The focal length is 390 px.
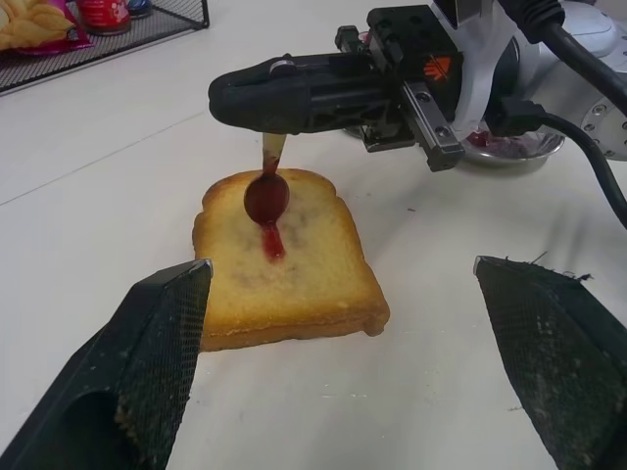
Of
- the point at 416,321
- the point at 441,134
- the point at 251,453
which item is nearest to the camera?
the point at 441,134

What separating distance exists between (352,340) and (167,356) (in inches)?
6.20

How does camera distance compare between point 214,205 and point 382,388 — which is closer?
point 382,388

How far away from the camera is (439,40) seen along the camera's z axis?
0.518ft

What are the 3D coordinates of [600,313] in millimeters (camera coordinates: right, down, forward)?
(50, 13, 67)

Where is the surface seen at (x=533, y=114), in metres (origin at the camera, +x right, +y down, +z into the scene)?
(0.099, -0.056, 0.173)

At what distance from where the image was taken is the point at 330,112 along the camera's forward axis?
0.546 feet

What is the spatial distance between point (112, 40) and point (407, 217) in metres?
0.424

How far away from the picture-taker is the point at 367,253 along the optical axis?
0.864 ft

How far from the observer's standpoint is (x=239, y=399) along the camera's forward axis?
7.55 inches

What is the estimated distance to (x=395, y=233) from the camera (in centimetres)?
27.7

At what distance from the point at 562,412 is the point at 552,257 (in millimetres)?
236

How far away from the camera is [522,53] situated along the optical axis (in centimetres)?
17.2

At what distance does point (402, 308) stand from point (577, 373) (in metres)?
0.170

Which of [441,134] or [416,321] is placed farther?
[416,321]

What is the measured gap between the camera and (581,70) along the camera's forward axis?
120 mm

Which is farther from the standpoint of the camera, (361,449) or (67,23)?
(67,23)

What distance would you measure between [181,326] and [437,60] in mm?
141

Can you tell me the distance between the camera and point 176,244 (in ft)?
0.848

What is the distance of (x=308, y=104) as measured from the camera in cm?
16.0

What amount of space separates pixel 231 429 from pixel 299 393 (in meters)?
0.036

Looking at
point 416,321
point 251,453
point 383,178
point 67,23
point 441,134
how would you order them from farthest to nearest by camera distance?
point 67,23, point 383,178, point 416,321, point 251,453, point 441,134

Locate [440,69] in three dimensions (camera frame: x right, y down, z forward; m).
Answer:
(0.052, -0.070, 0.158)
